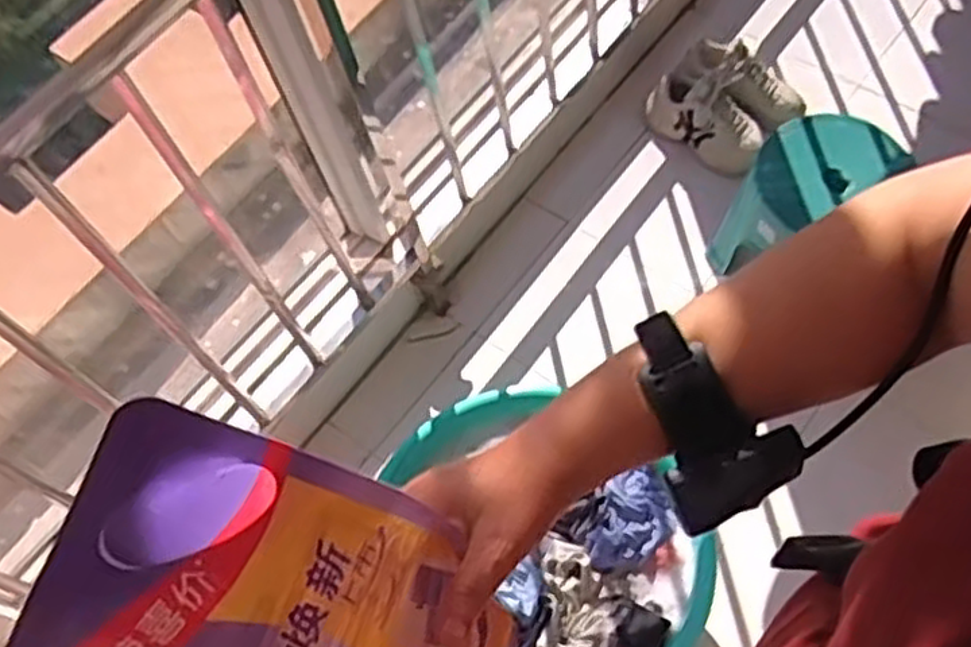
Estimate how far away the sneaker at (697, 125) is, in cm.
175.1
